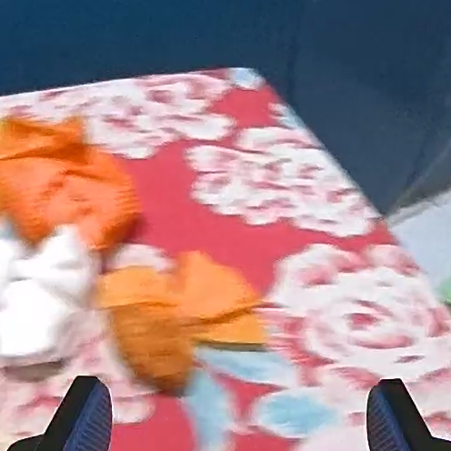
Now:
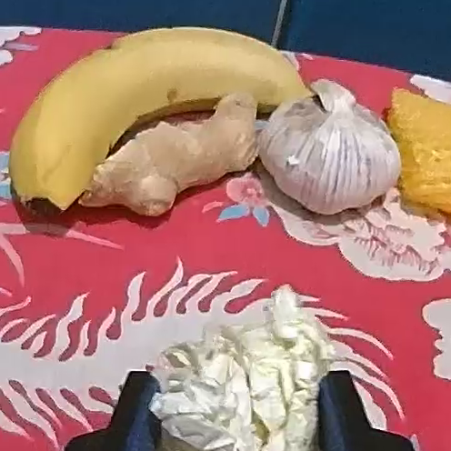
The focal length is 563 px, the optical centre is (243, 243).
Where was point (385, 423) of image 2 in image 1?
out of view
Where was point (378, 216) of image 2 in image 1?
out of view
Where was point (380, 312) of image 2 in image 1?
out of view
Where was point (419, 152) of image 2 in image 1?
out of view
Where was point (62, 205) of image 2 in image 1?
out of view
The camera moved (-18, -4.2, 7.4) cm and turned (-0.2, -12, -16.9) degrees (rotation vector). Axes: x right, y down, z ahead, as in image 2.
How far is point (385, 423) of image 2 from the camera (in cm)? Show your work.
Match in image 1: out of view, so can't triangulate
Estimated depth ≈ 15.7 cm
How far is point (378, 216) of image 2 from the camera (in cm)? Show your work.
Match in image 1: out of view, so can't triangulate
Estimated depth ≈ 22.2 cm
